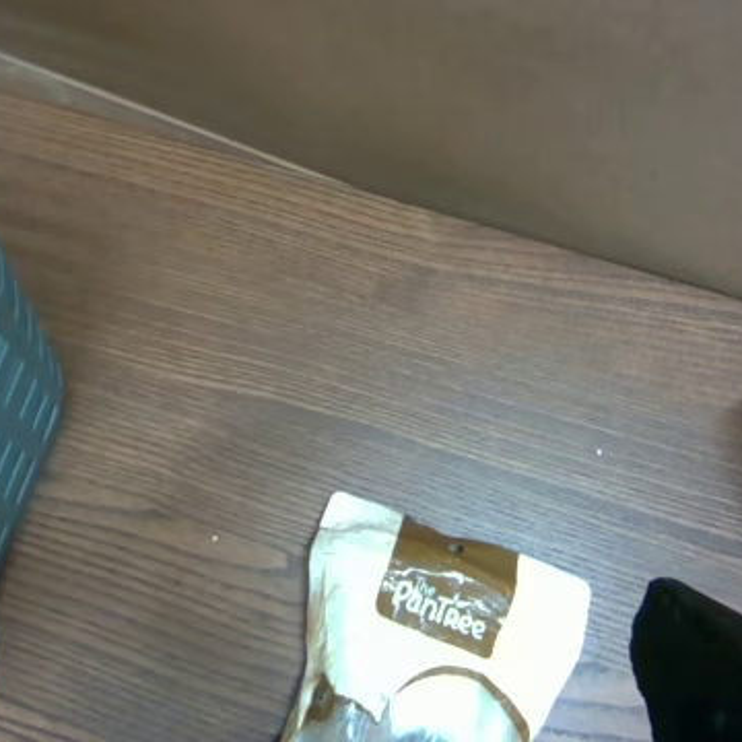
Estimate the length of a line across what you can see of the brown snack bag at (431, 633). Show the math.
Real size ≈ 14.8 cm
Opposite edges: (308, 616), (577, 654)
Size in pixels = √((577 - 308)² + (654 - 616)²) = 272 px
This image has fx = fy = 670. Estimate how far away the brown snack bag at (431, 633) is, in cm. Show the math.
Depth = focal length × real size / size in pixels = 670 × 14.8 / 272 = 36.5 cm
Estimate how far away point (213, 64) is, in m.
0.47
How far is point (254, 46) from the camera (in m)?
0.44
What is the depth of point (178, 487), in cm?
40.4
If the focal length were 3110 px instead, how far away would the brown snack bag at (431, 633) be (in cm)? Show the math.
Depth = focal length × real size / size in pixels = 3110 × 14.8 / 272 = 169.2 cm
